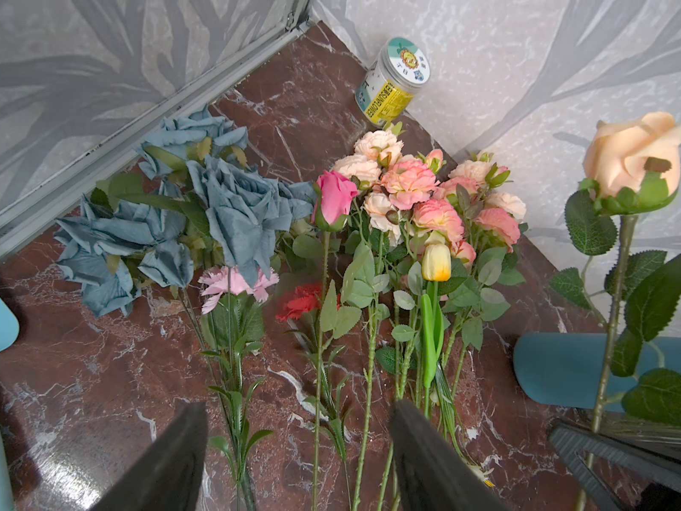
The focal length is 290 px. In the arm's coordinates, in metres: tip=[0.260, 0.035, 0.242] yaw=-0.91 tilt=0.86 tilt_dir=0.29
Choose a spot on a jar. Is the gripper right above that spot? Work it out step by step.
Jar: at (392, 84)
Where the gripper would land: (214, 373)
Error right in the picture: about 0.211 m
Error up in the picture: about 0.367 m
Picture right, in the arm's axes = (cos(yaw), sin(yaw)) = (cos(-0.91), sin(-0.91)) = (0.614, -0.790)
Picture up, in the arm's axes = (-sin(yaw), cos(yaw)) = (0.790, 0.614)
Move = error right * picture right + error up * picture up = 0.211 * (0.614, -0.790) + 0.367 * (0.790, 0.614) = (0.419, 0.059) m
Target = tip + move = (0.260, 0.035) + (0.419, 0.059) = (0.679, 0.094) m
Length of the move = sqrt(0.419^2 + 0.059^2) = 0.423 m
Lined up (within 0.02 m)? 0.423 >= 0.02, so no
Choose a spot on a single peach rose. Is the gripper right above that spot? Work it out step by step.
Single peach rose: at (634, 154)
Where the gripper would land: (214, 373)
Error right in the picture: about 0.206 m
Error up in the picture: about 0.125 m
Picture right, in the arm's axes = (cos(yaw), sin(yaw)) = (cos(-0.91), sin(-0.91)) = (0.614, -0.790)
Picture up, in the arm's axes = (-sin(yaw), cos(yaw)) = (0.790, 0.614)
Move = error right * picture right + error up * picture up = 0.206 * (0.614, -0.790) + 0.125 * (0.790, 0.614) = (0.225, -0.086) m
Target = tip + move = (0.260, 0.035) + (0.225, -0.086) = (0.485, -0.051) m
Length of the move = sqrt(0.225^2 + (-0.086)^2) = 0.241 m
Lined up (within 0.02 m)? 0.241 >= 0.02, so no
